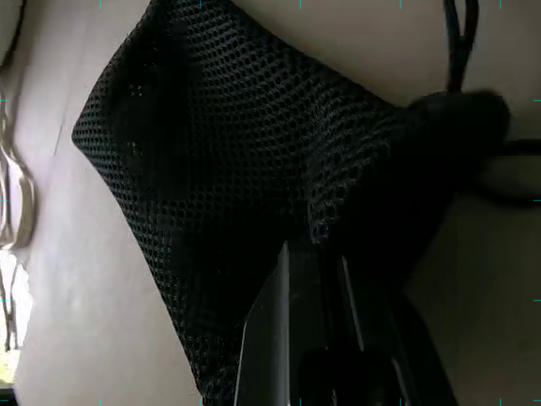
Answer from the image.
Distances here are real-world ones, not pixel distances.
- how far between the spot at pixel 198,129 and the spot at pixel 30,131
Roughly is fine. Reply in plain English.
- Close to 271 mm.
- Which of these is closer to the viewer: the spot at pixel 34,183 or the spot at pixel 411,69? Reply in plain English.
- The spot at pixel 411,69, by the look of it.
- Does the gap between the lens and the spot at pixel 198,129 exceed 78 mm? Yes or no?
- yes
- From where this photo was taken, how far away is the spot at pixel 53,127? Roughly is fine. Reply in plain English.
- It's 306 mm away.
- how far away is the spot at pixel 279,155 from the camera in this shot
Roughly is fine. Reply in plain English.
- Roughly 127 mm.
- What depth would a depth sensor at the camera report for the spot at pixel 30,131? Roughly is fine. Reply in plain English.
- It's about 340 mm away.
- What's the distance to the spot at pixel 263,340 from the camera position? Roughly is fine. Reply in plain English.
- The spot at pixel 263,340 sits about 63 mm away.
